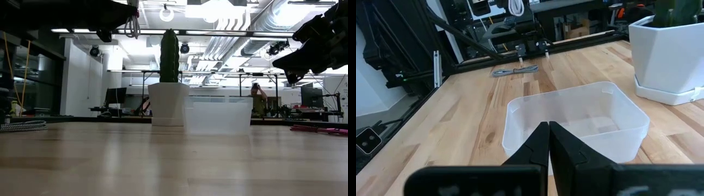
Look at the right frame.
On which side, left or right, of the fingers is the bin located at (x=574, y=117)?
Right.
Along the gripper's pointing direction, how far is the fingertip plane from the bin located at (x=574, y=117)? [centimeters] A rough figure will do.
22 cm.
